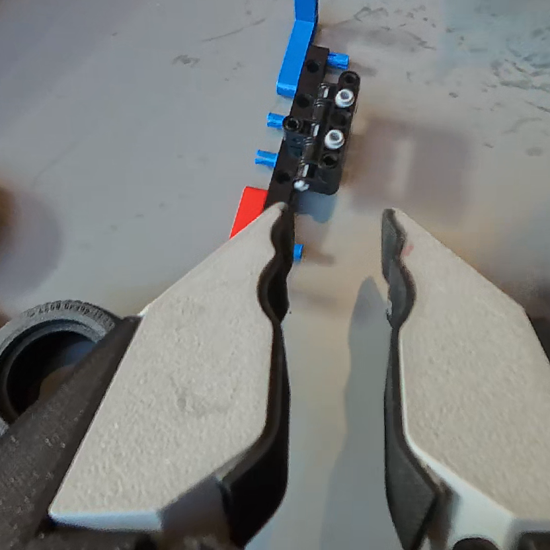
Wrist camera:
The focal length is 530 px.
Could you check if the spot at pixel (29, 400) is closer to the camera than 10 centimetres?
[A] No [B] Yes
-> [A]
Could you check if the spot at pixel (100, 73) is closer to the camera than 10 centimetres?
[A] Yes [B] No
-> [B]
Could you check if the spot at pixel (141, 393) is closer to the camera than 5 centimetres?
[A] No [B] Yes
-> [A]
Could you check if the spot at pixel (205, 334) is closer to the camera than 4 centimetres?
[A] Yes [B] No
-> [B]
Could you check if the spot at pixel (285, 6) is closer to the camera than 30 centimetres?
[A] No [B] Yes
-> [B]
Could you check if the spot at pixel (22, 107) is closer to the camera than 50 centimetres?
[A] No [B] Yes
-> [B]
